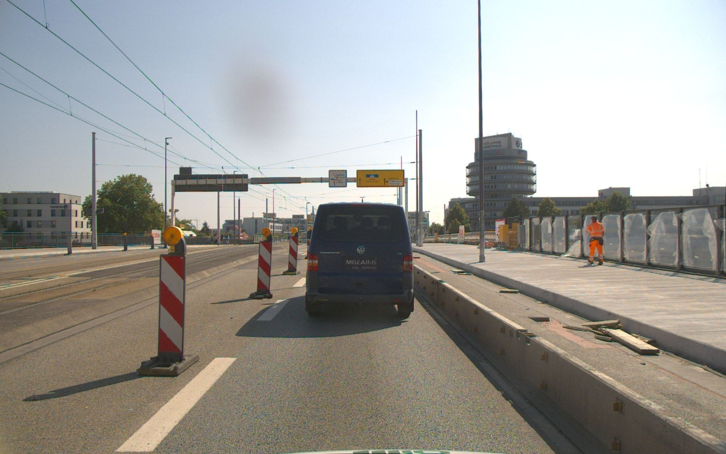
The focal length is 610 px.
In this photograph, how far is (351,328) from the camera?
30.8 feet

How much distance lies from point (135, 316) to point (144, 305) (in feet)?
3.69

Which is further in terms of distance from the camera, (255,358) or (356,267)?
(356,267)

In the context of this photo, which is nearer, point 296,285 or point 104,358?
point 104,358

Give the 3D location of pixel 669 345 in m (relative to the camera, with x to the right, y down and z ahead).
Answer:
(4.27, 1.66, 8.69)

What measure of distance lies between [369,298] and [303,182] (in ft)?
215

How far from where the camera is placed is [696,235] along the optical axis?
17847 mm

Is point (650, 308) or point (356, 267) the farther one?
point (650, 308)

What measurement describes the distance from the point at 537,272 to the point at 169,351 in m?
14.3

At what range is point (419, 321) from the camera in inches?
404

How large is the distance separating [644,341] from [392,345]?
12.0 feet

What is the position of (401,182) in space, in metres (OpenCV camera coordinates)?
(3.89, -4.74, 74.16)

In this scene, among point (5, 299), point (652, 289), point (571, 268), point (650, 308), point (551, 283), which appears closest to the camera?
point (650, 308)

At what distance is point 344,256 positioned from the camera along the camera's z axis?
9.84 meters

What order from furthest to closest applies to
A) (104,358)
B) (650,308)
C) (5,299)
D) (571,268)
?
(571,268)
(5,299)
(650,308)
(104,358)

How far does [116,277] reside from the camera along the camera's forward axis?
16.2m

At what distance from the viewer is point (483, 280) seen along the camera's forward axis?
64.8 feet

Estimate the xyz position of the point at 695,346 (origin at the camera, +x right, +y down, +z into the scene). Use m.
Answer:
(4.28, 1.54, 8.02)

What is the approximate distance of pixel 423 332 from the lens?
920 centimetres

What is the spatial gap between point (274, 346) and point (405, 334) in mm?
2042

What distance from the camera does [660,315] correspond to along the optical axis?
389 inches

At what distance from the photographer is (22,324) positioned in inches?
328

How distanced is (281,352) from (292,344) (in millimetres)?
484
